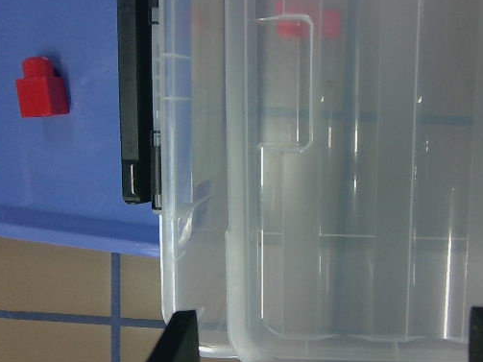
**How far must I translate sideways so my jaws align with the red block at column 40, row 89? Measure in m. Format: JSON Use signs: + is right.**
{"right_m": -0.26}

